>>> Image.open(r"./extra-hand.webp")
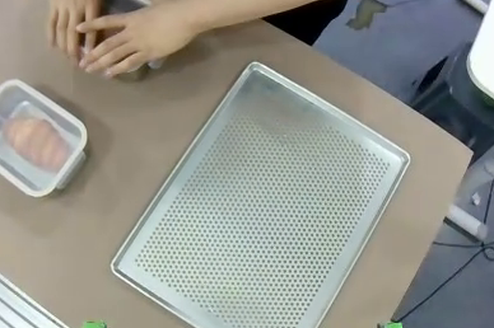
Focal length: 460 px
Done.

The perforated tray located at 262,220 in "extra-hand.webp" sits 0.692 metres from the camera.
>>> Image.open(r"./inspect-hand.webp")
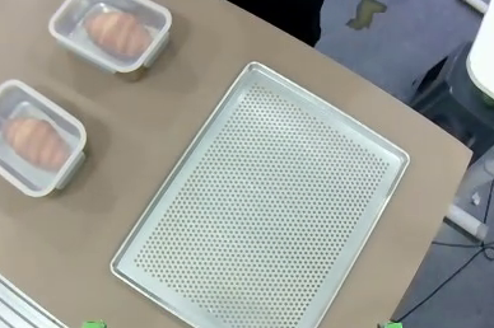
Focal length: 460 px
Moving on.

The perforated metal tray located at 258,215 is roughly 0.309 metres across.
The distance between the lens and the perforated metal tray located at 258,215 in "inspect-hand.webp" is 0.693 metres.
